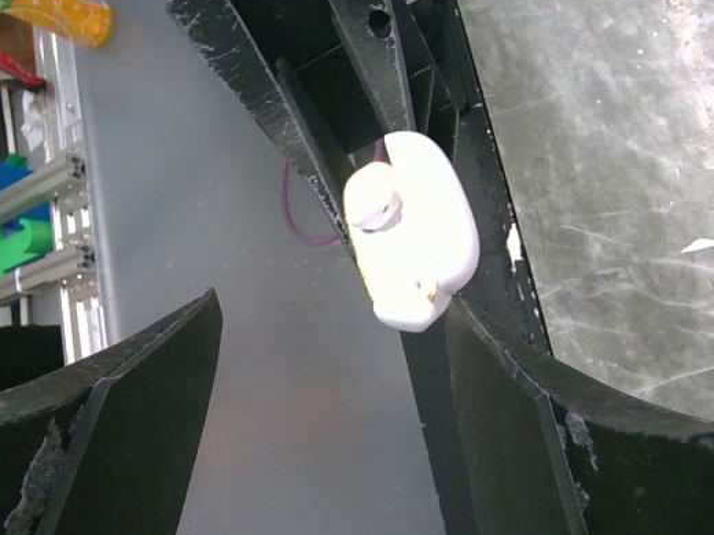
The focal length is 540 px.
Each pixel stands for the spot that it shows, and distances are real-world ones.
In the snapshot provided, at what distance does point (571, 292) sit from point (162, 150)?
468mm

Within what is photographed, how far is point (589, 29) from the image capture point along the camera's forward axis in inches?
16.10

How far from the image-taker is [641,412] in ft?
0.247

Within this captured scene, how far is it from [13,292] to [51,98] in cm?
27.4

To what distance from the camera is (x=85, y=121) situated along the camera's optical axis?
2.272 ft

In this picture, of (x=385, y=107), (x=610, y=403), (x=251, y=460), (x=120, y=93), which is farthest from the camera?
(x=120, y=93)

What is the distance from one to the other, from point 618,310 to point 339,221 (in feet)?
0.947

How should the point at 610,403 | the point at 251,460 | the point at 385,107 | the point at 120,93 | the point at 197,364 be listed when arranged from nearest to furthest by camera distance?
the point at 610,403 → the point at 197,364 → the point at 385,107 → the point at 251,460 → the point at 120,93

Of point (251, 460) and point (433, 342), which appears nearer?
point (433, 342)

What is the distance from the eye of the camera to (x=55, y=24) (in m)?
0.619

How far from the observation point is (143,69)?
0.642 meters

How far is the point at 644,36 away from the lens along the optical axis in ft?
1.283

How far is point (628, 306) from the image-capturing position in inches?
15.42

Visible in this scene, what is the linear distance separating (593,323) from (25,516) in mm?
400

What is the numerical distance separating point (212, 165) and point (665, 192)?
430 millimetres

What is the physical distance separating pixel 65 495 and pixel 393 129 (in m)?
0.141

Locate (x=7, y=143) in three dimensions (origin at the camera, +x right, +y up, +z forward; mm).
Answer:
(-1432, 509, 2154)

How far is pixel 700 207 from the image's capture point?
37.2 centimetres

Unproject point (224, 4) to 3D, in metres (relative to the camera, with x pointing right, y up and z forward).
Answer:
(-0.044, 0.088, 0.176)

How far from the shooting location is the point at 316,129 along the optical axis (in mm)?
202

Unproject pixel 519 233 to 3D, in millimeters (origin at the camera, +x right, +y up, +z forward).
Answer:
(130, 27, 432)

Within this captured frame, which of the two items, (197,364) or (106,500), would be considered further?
(197,364)

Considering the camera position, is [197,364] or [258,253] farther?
[258,253]
